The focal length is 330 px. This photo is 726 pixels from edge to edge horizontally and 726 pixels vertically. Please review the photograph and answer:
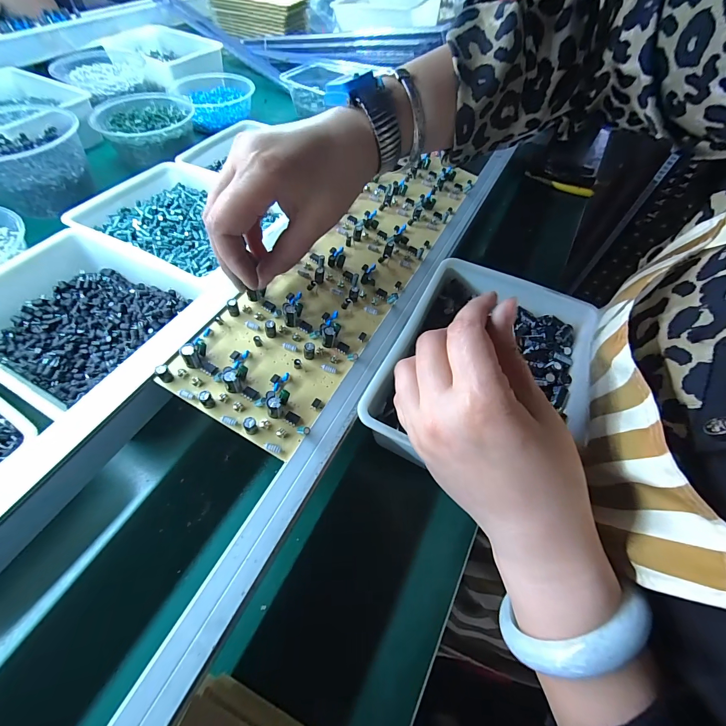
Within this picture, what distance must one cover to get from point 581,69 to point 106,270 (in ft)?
1.514

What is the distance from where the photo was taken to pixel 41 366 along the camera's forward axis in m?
0.280

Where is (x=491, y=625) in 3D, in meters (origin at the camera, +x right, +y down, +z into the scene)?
(0.131, 0.267, 0.340)

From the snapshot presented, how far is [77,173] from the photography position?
1.461 ft

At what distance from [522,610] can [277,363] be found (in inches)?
8.22

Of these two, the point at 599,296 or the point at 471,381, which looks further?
the point at 599,296

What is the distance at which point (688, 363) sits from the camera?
0.171 m

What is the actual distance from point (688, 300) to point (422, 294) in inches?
6.83

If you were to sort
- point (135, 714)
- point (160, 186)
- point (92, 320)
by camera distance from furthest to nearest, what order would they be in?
point (160, 186) → point (92, 320) → point (135, 714)

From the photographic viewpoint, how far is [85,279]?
35.0cm

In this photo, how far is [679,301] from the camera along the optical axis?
0.185m

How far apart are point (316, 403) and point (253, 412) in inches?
1.70

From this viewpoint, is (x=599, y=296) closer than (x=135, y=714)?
No

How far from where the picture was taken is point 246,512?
25.5cm

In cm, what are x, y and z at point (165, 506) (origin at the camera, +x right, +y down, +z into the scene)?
(-15.2, 11.1, 25.8)

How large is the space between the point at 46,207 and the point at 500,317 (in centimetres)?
57.1

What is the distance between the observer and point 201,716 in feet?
0.566

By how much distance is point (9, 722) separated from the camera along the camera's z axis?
0.200 m

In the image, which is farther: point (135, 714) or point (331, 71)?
point (331, 71)

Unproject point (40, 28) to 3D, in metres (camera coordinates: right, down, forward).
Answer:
(-0.550, -0.570, 0.570)

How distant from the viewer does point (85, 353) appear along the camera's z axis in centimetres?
30.4

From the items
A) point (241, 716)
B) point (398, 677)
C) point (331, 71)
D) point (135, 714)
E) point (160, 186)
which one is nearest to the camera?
point (135, 714)

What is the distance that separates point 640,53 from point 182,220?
0.421 meters
